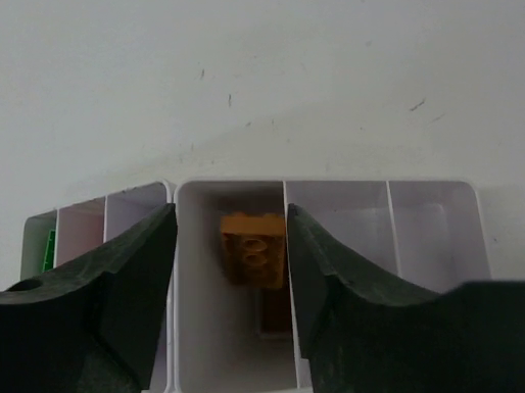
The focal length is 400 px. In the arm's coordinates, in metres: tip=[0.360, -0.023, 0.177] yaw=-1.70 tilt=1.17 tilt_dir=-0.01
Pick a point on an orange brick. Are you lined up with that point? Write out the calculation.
Orange brick: pixel (251, 246)
Where the gripper would land if it went straight down: (256, 227)
Offset right in the image ≈ -0.006 m
Offset up in the image ≈ -0.008 m
Image right, in the arm's axes = (cos(yaw), sin(yaw)) = (cos(-1.70), sin(-1.70)) = (-0.129, -0.992)
Image up, in the arm's axes = (-sin(yaw), cos(yaw)) = (0.992, -0.129)
Move = offset right · image right + offset up · image up = -0.006 · (-0.129, -0.992) + (-0.008) · (0.992, -0.129) = (-0.007, 0.007) m
New position = tip + move = (0.360, -0.023) + (-0.007, 0.007) = (0.353, -0.016) m
Length of the move = √((-0.007)² + 0.007²) = 0.010 m
Lined up (within 0.02 m)? 0.010 < 0.02, so yes
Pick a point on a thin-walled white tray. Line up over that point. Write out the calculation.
Thin-walled white tray: pixel (338, 189)
Where the gripper would land if it went straight down: (256, 227)
Offset right in the image ≈ 0.036 m
Offset up in the image ≈ 0.025 m
Image right, in the arm's axes = (cos(yaw), sin(yaw)) = (cos(-1.70), sin(-1.70)) = (-0.129, -0.992)
Image up, in the arm's axes = (-sin(yaw), cos(yaw)) = (0.992, -0.129)
Move = offset right · image right + offset up · image up = 0.036 · (-0.129, -0.992) + 0.025 · (0.992, -0.129) = (0.020, -0.039) m
New position = tip + move = (0.360, -0.023) + (0.020, -0.039) = (0.380, -0.062) m
Length of the move = √(0.020² + (-0.039)²) = 0.044 m
Lined up already (within 0.02 m)? 0.044 ≥ 0.02, so no
